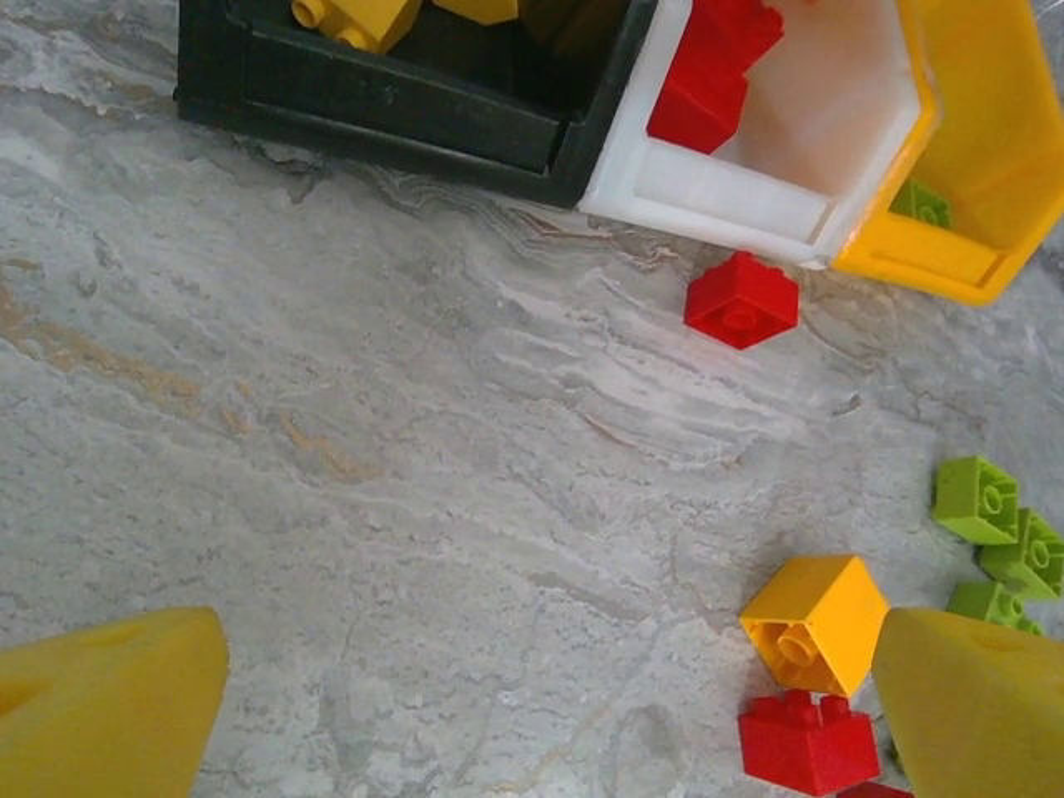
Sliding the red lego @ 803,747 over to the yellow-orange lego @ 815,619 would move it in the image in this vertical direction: up.
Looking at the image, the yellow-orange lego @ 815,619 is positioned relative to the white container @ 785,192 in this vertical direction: down.
